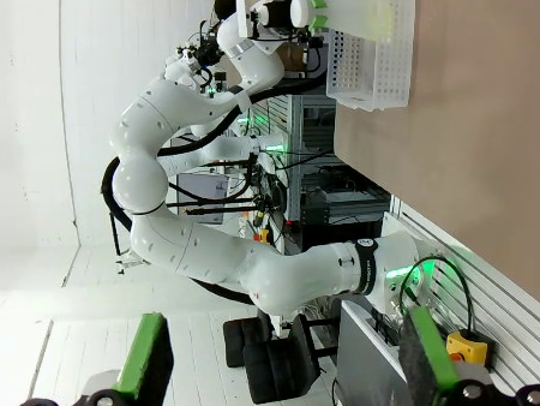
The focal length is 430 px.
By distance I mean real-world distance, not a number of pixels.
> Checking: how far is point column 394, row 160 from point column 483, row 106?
It comes to 26.3 centimeters.
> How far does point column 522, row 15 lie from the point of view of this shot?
42.7 centimeters, roughly.
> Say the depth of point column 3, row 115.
About 389.1 centimeters from the camera.
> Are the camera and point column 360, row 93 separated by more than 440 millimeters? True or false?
True
